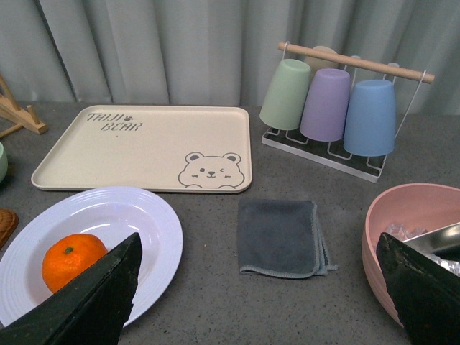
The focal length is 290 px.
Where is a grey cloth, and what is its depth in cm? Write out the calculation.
Position in the image: (282, 244)
Endpoints: (238, 237), (324, 240)
Span in the image = √((324 − 238)² + (240 − 237)²) = 86 px
Actual span ≈ 12.2 cm
Depth = focal length × actual span / span in the image = 290 × 12.2 / 86 = 41.1 cm
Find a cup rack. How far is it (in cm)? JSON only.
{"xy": [331, 154], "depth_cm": 54.6}
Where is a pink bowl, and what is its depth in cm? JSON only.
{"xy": [428, 206], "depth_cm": 37.1}
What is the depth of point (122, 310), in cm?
8.6
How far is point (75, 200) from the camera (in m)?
0.421
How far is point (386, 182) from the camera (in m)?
0.506
